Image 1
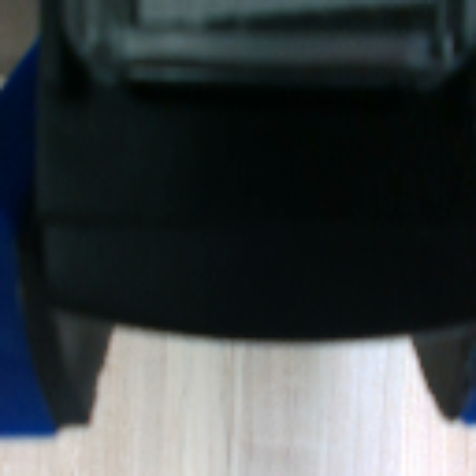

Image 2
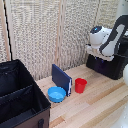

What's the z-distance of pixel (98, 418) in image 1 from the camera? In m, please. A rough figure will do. Approximately 0.18 m
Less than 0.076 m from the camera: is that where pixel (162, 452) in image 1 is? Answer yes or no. No
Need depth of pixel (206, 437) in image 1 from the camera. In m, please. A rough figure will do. Approximately 0.18 m
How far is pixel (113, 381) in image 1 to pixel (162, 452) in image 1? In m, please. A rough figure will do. Approximately 0.03 m
